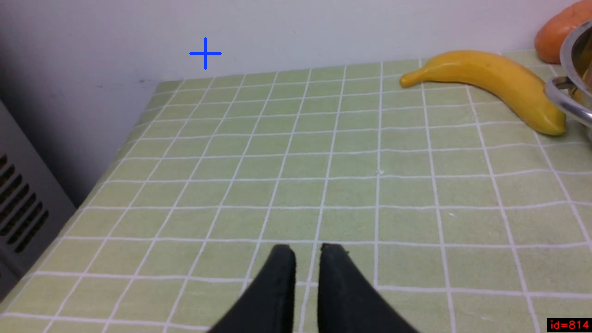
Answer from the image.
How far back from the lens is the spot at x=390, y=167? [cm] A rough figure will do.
About 38cm.
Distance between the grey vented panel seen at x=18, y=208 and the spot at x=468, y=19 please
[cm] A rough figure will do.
About 63cm.
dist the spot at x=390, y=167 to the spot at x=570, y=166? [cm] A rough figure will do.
About 14cm.
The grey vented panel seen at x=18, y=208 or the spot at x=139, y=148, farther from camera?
The grey vented panel seen at x=18, y=208.
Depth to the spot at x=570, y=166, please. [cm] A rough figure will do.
About 34cm.
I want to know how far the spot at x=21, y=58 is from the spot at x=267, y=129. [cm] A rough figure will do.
About 39cm.
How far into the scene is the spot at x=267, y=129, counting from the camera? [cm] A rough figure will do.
About 45cm.
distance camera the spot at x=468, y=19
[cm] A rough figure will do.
About 49cm.
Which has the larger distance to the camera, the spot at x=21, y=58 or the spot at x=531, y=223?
The spot at x=21, y=58.
